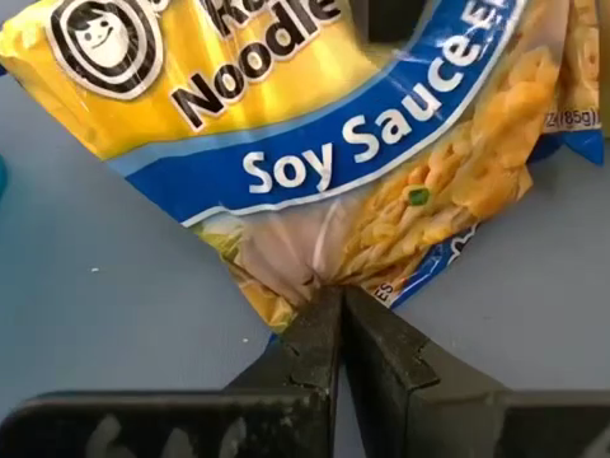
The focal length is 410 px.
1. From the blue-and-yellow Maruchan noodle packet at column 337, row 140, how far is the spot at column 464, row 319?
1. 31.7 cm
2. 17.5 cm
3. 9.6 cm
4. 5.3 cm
4. 5.3 cm
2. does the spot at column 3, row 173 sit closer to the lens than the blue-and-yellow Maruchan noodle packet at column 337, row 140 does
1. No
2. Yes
1. No
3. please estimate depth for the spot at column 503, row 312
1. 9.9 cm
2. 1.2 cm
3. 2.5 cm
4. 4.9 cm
1. 9.9 cm
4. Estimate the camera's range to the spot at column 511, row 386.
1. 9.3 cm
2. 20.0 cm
1. 9.3 cm
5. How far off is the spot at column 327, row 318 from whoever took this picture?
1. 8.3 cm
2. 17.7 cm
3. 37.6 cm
1. 8.3 cm
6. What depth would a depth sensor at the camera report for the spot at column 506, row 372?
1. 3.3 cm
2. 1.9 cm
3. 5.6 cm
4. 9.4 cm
4. 9.4 cm
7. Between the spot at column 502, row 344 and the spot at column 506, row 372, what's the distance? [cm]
0.6 cm
